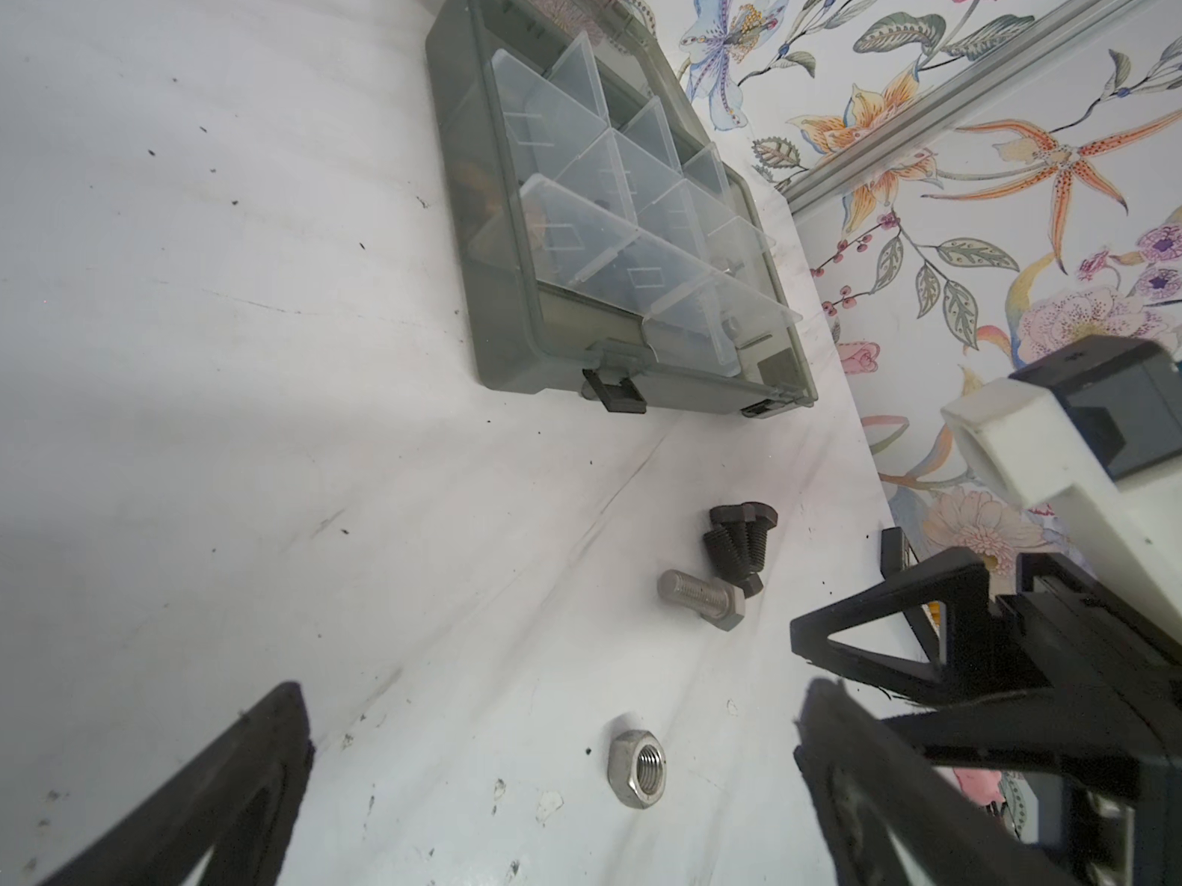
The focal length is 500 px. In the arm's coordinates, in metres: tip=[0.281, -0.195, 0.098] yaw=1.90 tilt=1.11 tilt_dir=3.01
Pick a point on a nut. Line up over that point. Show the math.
Nut: pixel (638, 768)
Going straight down, the gripper lands at: (355, 709)
Error right in the picture ~ 0.120 m
Error up in the picture ~ -0.023 m
Picture right, in the arm's axes = (cos(yaw), sin(yaw)) = (cos(1.90), sin(1.90)) = (-0.323, 0.946)
Picture up, in the arm's axes = (-sin(yaw), cos(yaw)) = (-0.946, -0.323)
Move = error right * picture right + error up * picture up = 0.120 * (-0.323, 0.946) + (-0.023) * (-0.946, -0.323) = (-0.017, 0.121) m
Goal = tip + move = (0.281, -0.195) + (-0.017, 0.121) = (0.264, -0.074) m
Distance to move = sqrt((-0.017)**2 + 0.121**2) = 0.122 m
Already lined up (within 0.02 m)? 0.122 >= 0.02, so no
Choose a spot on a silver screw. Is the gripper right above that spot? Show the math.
Silver screw: pixel (701, 600)
Going straight down, the gripper lands at: (355, 709)
Error right in the picture ~ 0.174 m
Error up in the picture ~ 0.045 m
Picture right, in the arm's axes = (cos(yaw), sin(yaw)) = (cos(1.90), sin(1.90)) = (-0.323, 0.946)
Picture up, in the arm's axes = (-sin(yaw), cos(yaw)) = (-0.946, -0.323)
Move = error right * picture right + error up * picture up = 0.174 * (-0.323, 0.946) + 0.045 * (-0.946, -0.323) = (-0.099, 0.150) m
Goal = tip + move = (0.281, -0.195) + (-0.099, 0.150) = (0.182, -0.045) m
Distance to move = sqrt((-0.099)**2 + 0.150**2) = 0.180 m
Lined up (within 0.02 m)? 0.180 >= 0.02, so no
